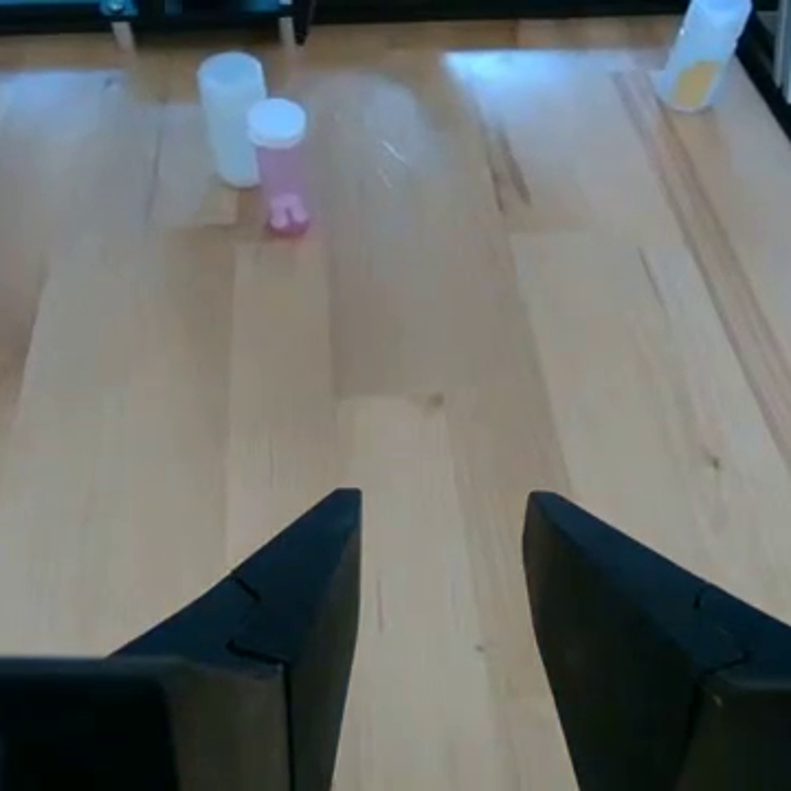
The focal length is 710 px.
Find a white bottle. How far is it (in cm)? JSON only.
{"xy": [231, 73], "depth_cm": 34.4}
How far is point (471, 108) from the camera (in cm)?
43.1
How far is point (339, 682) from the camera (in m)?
0.08
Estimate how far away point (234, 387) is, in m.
0.32
